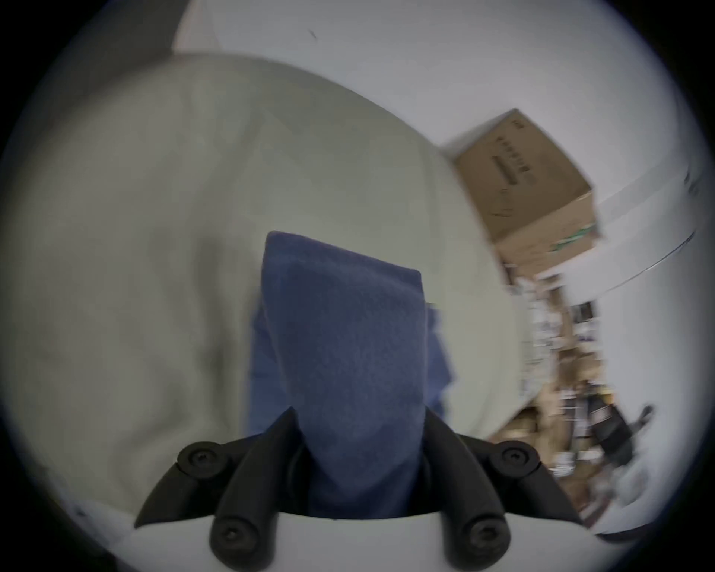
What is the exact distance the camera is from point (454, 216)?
560 mm

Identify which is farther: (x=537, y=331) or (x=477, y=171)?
(x=477, y=171)

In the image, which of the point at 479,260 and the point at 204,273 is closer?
the point at 204,273

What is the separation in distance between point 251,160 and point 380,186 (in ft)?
0.77

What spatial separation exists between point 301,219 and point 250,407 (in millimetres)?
208

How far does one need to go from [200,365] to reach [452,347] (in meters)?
0.36

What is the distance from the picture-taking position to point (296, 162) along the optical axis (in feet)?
0.90

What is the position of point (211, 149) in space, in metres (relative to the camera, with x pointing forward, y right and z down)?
(0.199, -0.196, -0.185)

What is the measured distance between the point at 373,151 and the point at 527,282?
3.709 feet

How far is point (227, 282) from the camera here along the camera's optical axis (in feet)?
0.56

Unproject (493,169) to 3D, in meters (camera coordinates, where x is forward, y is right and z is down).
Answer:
(0.737, 0.614, -0.532)

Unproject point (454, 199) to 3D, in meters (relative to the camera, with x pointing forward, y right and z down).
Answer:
(0.634, 0.327, -0.298)

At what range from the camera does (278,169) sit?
249 mm

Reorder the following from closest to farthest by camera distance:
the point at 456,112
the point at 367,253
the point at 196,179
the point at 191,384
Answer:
the point at 191,384
the point at 196,179
the point at 367,253
the point at 456,112

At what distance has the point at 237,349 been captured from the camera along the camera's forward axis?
0.16m

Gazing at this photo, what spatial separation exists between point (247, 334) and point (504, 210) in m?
0.92

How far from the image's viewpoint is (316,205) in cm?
26.4

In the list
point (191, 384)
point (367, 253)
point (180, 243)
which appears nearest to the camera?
point (191, 384)

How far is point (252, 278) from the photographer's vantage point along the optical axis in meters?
0.18

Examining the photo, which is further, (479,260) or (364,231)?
(479,260)

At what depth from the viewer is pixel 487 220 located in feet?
2.43

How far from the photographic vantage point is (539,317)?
669 mm

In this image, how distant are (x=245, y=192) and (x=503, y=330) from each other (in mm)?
710
